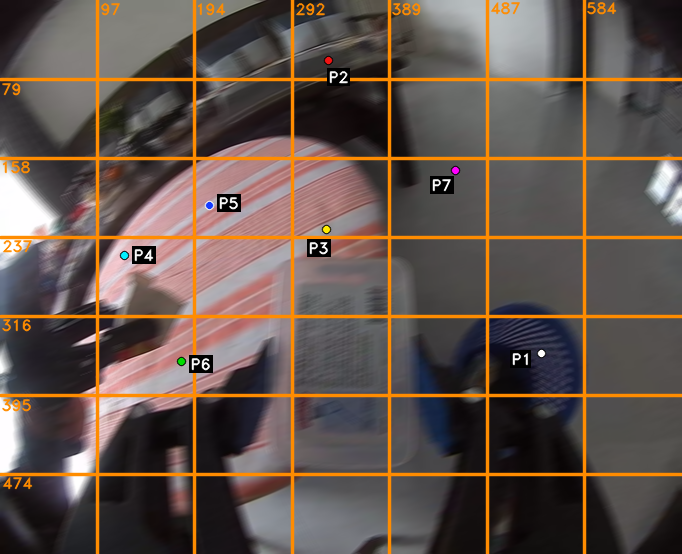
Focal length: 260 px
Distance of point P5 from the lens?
~15.5 inches
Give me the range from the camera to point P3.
~11.2 inches
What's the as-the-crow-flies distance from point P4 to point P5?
~10.3 inches
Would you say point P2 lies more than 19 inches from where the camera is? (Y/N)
Y
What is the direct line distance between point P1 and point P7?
~31.2 inches
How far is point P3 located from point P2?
~31.0 inches
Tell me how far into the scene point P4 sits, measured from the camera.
~16.9 inches
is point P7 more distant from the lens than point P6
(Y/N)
Y
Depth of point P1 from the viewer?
~16.1 inches
